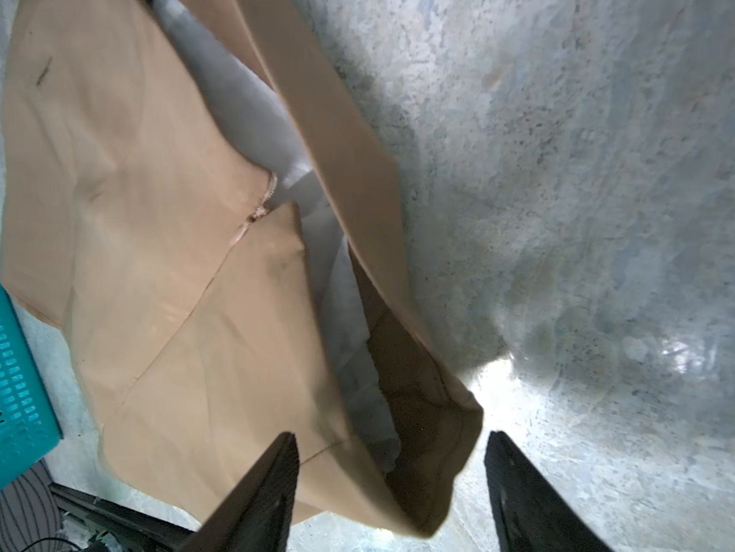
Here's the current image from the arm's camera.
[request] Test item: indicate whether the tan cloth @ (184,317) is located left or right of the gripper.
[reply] left
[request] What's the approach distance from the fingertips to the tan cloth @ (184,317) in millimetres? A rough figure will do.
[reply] 76
